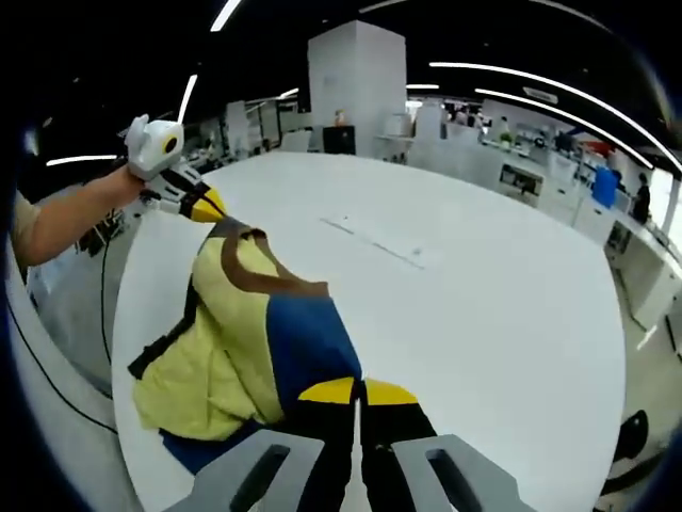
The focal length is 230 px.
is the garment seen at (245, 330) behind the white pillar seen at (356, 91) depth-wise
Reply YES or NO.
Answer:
NO
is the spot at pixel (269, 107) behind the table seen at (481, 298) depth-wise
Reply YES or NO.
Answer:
YES
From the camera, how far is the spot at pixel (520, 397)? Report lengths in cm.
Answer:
Approximately 17.5 cm
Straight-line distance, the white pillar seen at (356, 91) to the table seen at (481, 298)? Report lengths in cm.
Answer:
Approximately 295.7 cm
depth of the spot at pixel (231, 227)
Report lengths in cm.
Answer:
Approximately 23.3 cm
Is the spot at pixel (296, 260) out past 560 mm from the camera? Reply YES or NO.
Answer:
NO
